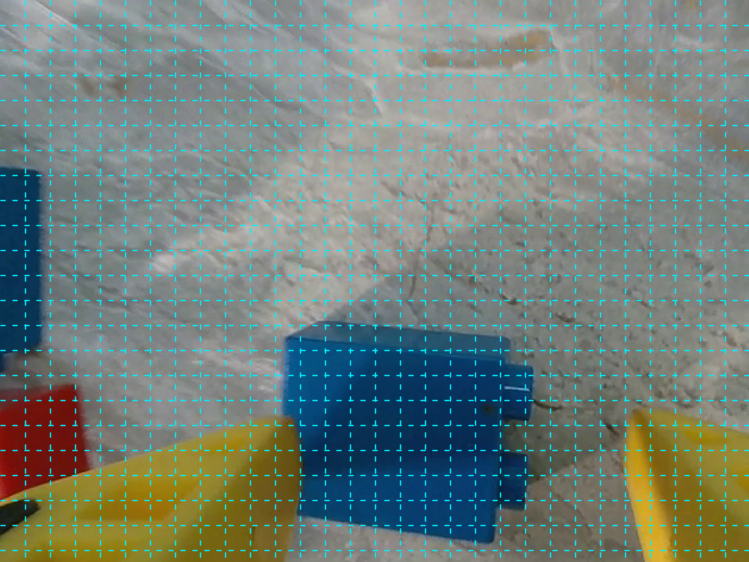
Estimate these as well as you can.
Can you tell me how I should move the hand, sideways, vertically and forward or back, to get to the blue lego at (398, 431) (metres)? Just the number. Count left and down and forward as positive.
(+0.010, -0.004, -0.002)

